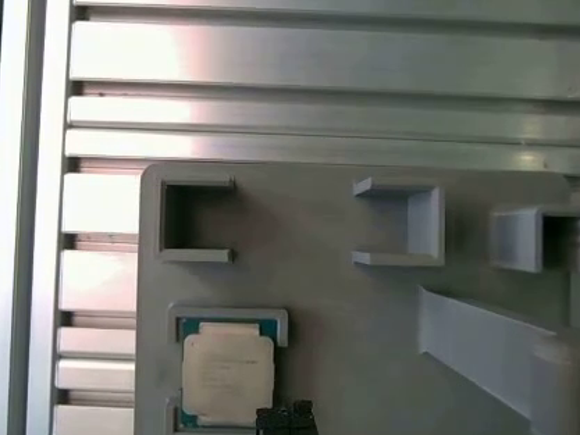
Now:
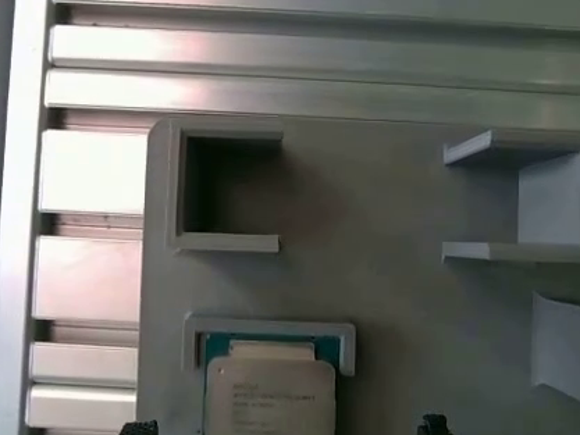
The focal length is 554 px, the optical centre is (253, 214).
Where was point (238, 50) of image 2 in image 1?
[208, 112]
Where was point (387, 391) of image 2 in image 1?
[314, 358]
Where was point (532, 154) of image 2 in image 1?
[406, 191]
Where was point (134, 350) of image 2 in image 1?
[132, 332]
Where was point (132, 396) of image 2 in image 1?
[132, 365]
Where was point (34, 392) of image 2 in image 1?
[61, 363]
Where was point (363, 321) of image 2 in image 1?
[294, 308]
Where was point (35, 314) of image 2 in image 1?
[61, 307]
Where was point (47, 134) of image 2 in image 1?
[68, 176]
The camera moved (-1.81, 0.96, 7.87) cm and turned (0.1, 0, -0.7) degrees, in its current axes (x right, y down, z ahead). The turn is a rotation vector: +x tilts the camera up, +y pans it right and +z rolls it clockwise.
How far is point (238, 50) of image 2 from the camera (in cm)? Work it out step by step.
In image 1: (208, 112)
Lens distortion: small
Without the rotation = (208, 112) rotated by (-0.1, 0, 0.7) degrees = (209, 112)
Parallax in y = 112 - 50 = 62 px
Pixels from centre = 112 - 214 = -102 px
Depth = (focal length * move down - pixels from centre * move ahead) / parallax = (554 * 0.96 - (-102) * 7.87) / 62 = (531.84 - (-802.74)) / 62 = 1334.58 / 62 = 21.5 cm
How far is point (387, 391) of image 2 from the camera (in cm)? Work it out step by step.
In image 1: (314, 358)
Lens distortion: small
Without the rotation = (314, 358) rotated by (-0.1, 0, 0.7) degrees = (312, 360)
Parallax in x = 312 - 387 = -75 px
Pixels from centre = 312 - 253 = 59 px
Depth = (focal length * move right - pixels from centre * move ahead) / parallax = (554 * (-1.81) - 59 * 7.87) / (-75) = (-1002.74 - 464.33) / (-75) = -1467.07 / (-75) = 19.6 cm
